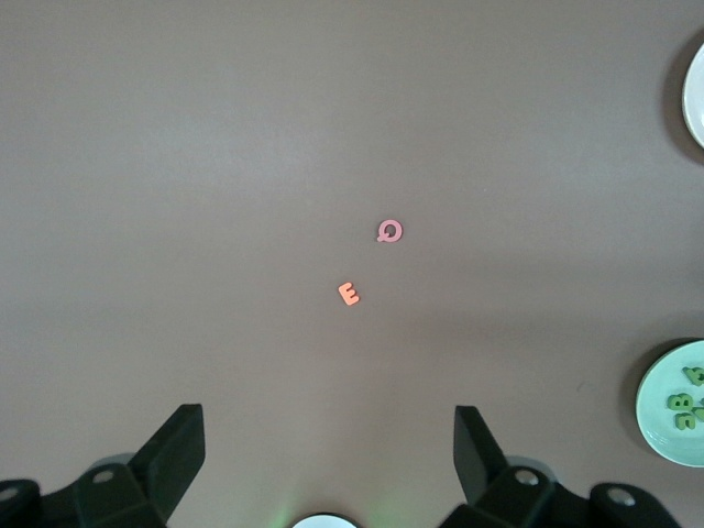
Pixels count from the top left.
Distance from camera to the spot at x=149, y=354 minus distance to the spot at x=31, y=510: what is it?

Roughly 23.0 inches.

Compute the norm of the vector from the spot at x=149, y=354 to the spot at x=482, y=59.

They're about 26.3 inches apart.

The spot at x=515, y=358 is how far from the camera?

I'd estimate 25.5 inches.

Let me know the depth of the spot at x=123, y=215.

Looks like 25.4 inches.

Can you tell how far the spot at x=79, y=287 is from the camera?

Approximately 26.3 inches.

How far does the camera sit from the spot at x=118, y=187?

Maybe 25.2 inches.

